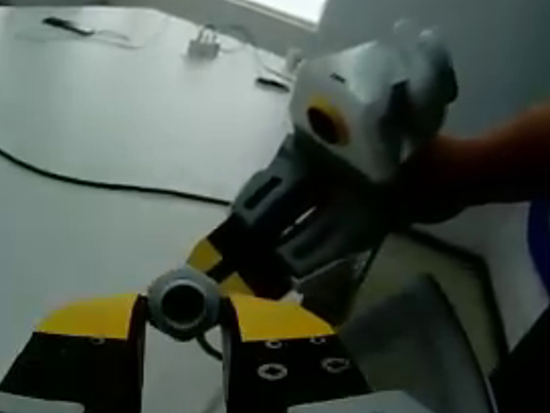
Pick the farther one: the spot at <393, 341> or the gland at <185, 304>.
the spot at <393, 341>
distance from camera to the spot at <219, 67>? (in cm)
139.2 cm
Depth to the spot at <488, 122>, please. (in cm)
226.2 cm
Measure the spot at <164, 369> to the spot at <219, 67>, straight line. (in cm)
121.2 cm
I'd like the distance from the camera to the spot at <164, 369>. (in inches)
13.9 in
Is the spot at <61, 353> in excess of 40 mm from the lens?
yes
